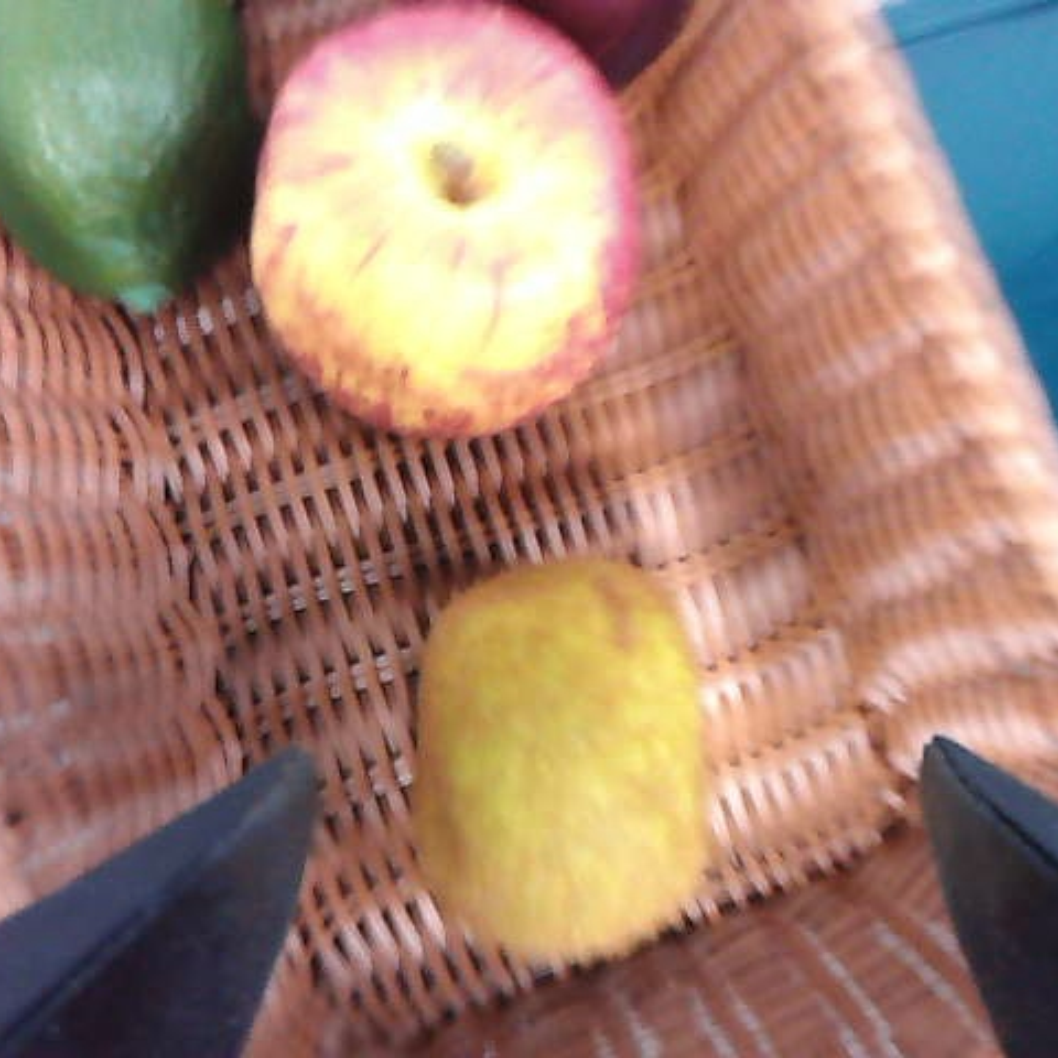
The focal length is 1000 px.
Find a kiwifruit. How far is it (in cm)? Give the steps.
Pixel: (558, 748)
Edge pixels: (542, 564), (575, 962)
Apparent size = √((575 - 542)² + (962 - 564)²) = 399 px
True size ≈ 6.8 cm
Distance from the camera = focal length × true size / apparent size = 1000 × 6.8 / 399 = 17.0 cm
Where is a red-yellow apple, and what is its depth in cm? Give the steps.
Pixel: (448, 208)
Edge pixels: (254, 218), (635, 218)
Apparent size = 635 - 254 = 381 px
True size ≈ 6.4 cm
Distance from the camera = focal length × true size / apparent size = 1000 × 6.4 / 381 = 16.8 cm
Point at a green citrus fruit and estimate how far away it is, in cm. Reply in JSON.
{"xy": [91, 135], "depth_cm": 17.9}
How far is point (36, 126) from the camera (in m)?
0.177
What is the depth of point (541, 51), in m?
0.175
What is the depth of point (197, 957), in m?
0.095
